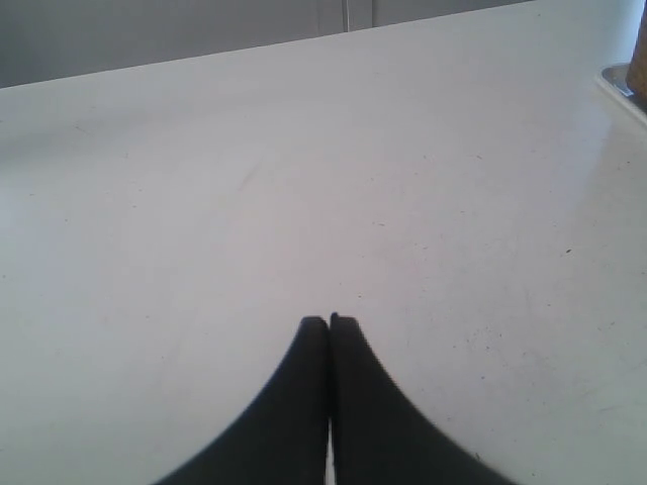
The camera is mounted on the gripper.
does the straw basket seen at <639, 60> sit further than 100 centimeters away from the lens
Return a boolean.
Answer: false
what is distance of the spot at <41, 372> to the camera
Reply in plain English.
Answer: Depth: 28.7 centimeters.
How far does the white tray seen at <619, 83> lie from the point of view of this shot? Reply in plain English.
Answer: Somewhere near 49.4 centimeters.
Identify the one closer to the camera: the spot at <276, 171> or the spot at <227, 375>. Reply in plain English.
Answer: Closer: the spot at <227, 375>
What's the depth of the spot at <420, 216> in this frame? Reply in plain English.
Answer: 37.5 centimeters or so.
